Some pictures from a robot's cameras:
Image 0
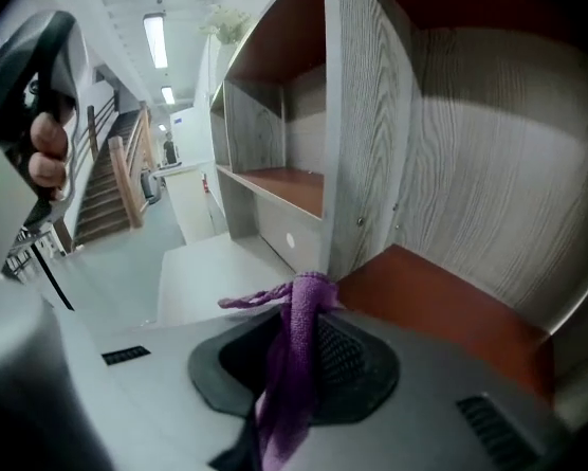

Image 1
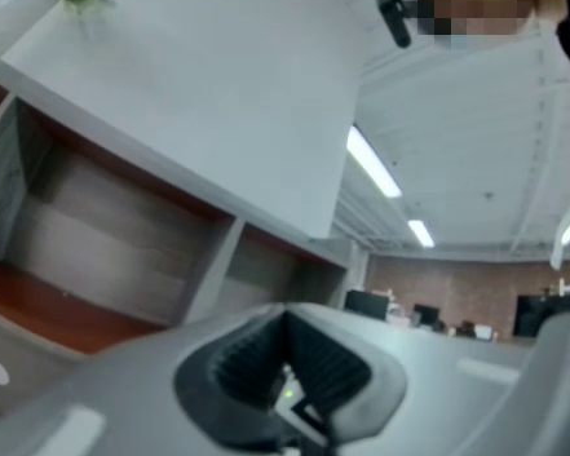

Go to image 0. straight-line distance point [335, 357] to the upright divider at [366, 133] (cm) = 13.5
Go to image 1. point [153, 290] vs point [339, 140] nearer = point [153, 290]
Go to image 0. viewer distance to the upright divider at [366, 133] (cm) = 8.5
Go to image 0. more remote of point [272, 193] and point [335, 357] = point [272, 193]
